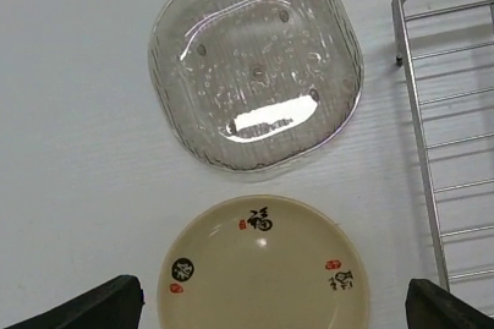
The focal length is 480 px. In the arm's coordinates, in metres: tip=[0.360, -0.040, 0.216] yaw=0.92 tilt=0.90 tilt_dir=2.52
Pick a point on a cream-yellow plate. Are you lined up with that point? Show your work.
Cream-yellow plate: pixel (263, 284)
Where the gripper would land if lowered vertically: (294, 260)
Error right in the image ≈ -0.022 m
Error up in the image ≈ -0.017 m
Image right, in the arm's axes = (cos(yaw), sin(yaw)) = (cos(0.92), sin(0.92)) = (0.606, 0.796)
Image up, in the arm's axes = (-sin(yaw), cos(yaw)) = (-0.796, 0.606)
Move = error right * image right + error up * image up = -0.022 * (0.606, 0.796) + (-0.017) * (-0.796, 0.606) = (0.000, -0.028) m
New position = tip + move = (0.360, -0.040) + (0.000, -0.028) = (0.360, -0.068) m
Distance to move = sqrt(0.000^2 + (-0.028)^2) = 0.028 m
Lined up (within 0.02 m)? 0.028 >= 0.02, so no
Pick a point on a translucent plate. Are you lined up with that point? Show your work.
Translucent plate: pixel (254, 55)
Where the gripper would land if lowered vertically: (294, 260)
Error right in the image ≈ -0.027 m
Error up in the image ≈ 0.150 m
Image right, in the arm's axes = (cos(yaw), sin(yaw)) = (cos(0.92), sin(0.92)) = (0.606, 0.796)
Image up, in the arm's axes = (-sin(yaw), cos(yaw)) = (-0.796, 0.606)
Move = error right * image right + error up * image up = -0.027 * (0.606, 0.796) + 0.150 * (-0.796, 0.606) = (-0.136, 0.069) m
New position = tip + move = (0.360, -0.040) + (-0.136, 0.069) = (0.224, 0.029) m
Distance to move = sqrt((-0.136)^2 + 0.069^2) = 0.153 m
Lined up (within 0.02 m)? 0.153 >= 0.02, so no
